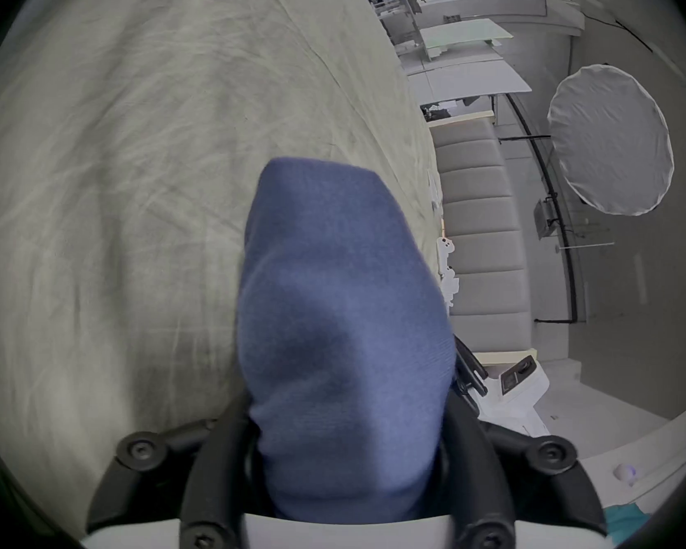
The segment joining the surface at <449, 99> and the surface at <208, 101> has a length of 2.975 m.
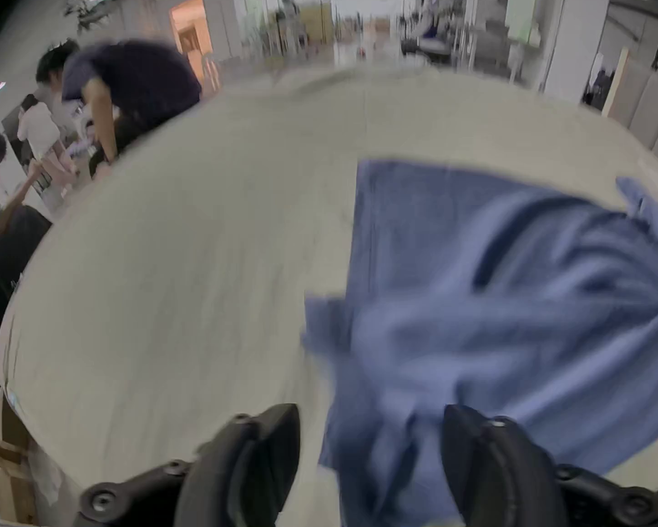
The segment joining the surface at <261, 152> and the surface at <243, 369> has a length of 0.288 m.
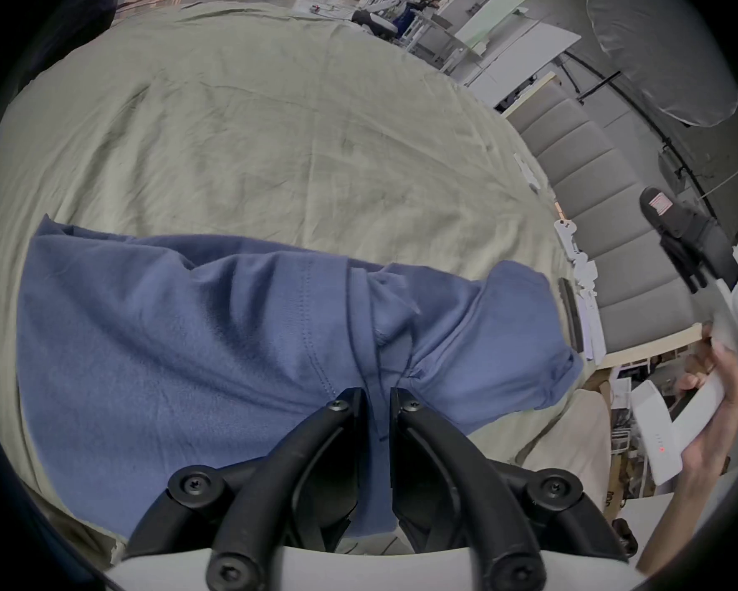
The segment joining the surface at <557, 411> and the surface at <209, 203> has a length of 0.471 m.
